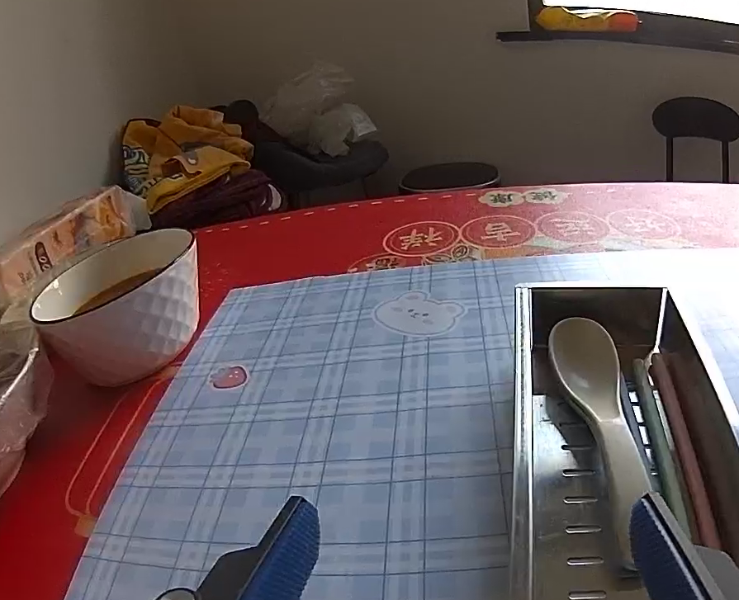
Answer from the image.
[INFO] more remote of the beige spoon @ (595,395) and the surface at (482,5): surface at (482,5)
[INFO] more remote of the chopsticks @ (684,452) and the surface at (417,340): surface at (417,340)
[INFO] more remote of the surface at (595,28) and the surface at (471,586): surface at (595,28)
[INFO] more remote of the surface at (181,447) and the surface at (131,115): surface at (131,115)
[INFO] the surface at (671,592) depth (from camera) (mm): 70
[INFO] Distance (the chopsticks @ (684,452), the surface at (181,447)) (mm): 271
